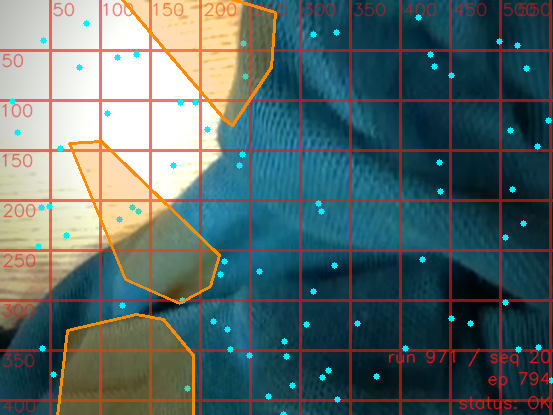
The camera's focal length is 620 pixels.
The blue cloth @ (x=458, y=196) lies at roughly 0.119 m from the camera.
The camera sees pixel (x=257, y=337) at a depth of 0.134 m.
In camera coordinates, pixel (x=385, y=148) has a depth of 0.120 m.
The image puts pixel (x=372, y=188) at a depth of 0.121 m.
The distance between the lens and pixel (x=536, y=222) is 0.117 m.
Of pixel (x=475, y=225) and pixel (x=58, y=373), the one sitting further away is pixel (x=58, y=373).
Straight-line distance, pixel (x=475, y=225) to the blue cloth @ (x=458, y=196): 0.007 m.
